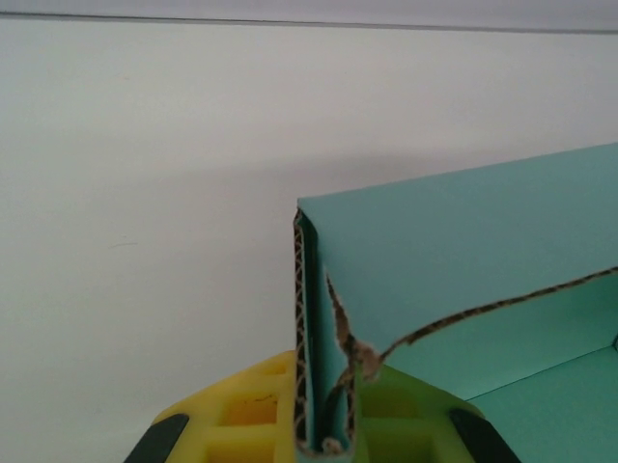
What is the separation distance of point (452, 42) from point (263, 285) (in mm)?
386

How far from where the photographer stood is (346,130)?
1.132 ft

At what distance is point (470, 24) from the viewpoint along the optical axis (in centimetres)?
47.3

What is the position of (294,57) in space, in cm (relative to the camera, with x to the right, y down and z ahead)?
(-1.2, -18.1, 39.3)

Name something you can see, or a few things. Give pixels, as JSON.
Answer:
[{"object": "paper box", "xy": [463, 251]}]

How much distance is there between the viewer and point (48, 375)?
21.0cm

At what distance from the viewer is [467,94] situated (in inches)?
15.77

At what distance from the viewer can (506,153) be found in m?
0.358

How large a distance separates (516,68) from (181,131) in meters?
0.387

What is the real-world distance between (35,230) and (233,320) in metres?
0.150

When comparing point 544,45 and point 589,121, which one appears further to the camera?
point 544,45

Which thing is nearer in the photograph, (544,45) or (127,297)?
(127,297)

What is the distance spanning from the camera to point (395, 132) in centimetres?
35.3

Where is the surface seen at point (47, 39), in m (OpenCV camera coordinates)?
(-0.246, -0.183, 0.357)

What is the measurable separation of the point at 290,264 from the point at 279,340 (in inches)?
2.10

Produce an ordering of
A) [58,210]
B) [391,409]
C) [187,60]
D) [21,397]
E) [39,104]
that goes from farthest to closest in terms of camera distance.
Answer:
[187,60]
[39,104]
[58,210]
[21,397]
[391,409]

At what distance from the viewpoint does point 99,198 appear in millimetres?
274

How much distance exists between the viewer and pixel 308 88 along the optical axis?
1.212ft
